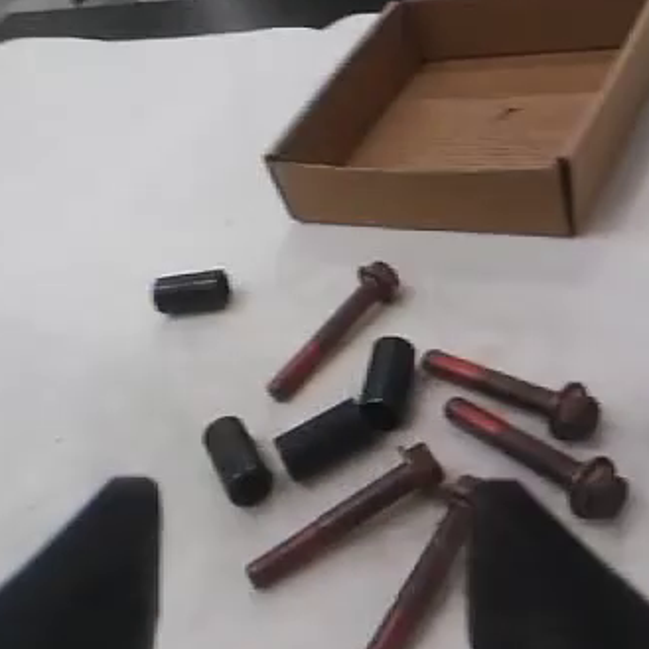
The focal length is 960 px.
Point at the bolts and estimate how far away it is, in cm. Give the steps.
Location: (346, 515)
Endpoints: (247, 572), (434, 459)
Apparent size = √((434 - 247)² + (572 - 459)²) = 218 px
Real size ≈ 7.4 cm
Distance from the camera = focal length · real size / apparent size = 960 · 7.4 / 218 = 32.6 cm
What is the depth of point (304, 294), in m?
0.441
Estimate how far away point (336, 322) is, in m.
0.405
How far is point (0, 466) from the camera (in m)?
0.419
